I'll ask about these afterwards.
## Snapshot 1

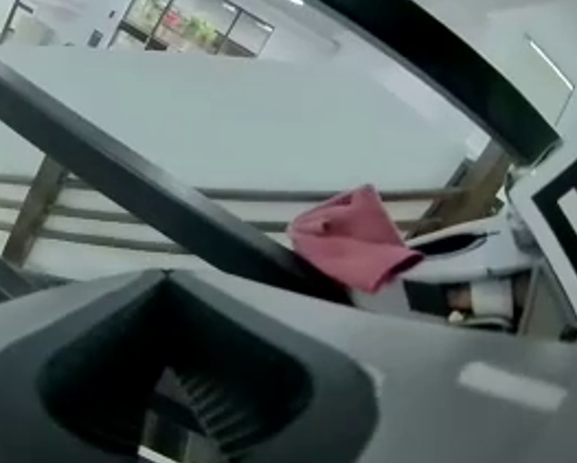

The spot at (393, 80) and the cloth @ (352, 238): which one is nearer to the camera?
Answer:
The cloth @ (352, 238)
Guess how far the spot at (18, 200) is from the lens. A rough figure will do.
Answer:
~1.6 meters
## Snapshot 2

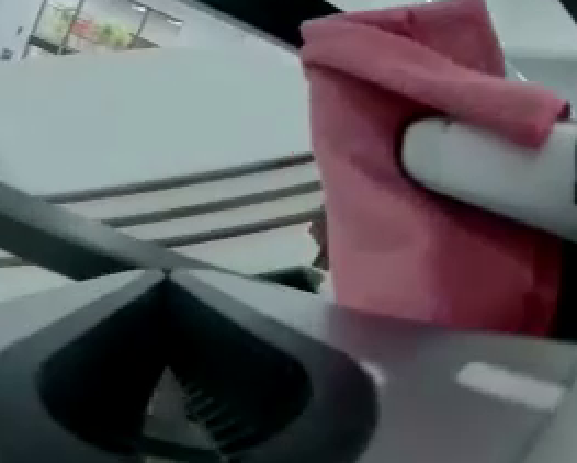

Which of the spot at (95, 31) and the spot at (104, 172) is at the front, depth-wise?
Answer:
The spot at (104, 172)
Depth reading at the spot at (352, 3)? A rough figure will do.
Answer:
~2.7 meters
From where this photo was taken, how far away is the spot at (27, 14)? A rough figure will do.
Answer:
~4.3 meters
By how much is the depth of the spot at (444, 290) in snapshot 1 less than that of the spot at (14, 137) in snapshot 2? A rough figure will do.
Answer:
1.0 meters
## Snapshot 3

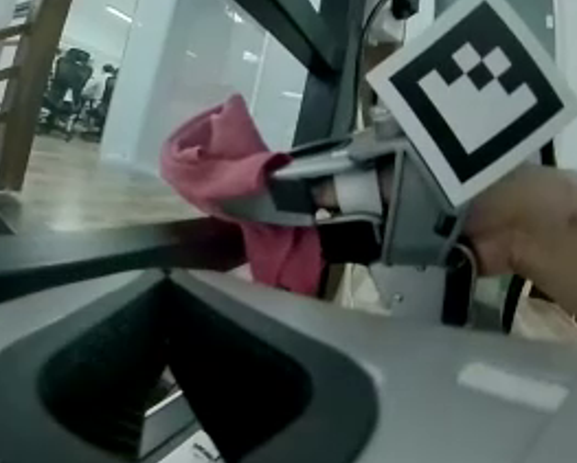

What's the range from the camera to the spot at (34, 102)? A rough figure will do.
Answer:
~1.0 meters
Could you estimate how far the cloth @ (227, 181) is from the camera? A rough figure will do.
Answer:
~0.2 meters
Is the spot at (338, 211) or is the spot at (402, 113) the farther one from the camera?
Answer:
The spot at (338, 211)
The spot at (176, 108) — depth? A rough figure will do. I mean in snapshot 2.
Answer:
~1.4 meters
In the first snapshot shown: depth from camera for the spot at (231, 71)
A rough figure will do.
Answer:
~1.4 meters
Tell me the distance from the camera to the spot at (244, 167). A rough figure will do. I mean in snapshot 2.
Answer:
~1.6 meters
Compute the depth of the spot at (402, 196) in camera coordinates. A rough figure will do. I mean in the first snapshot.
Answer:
~1.7 meters
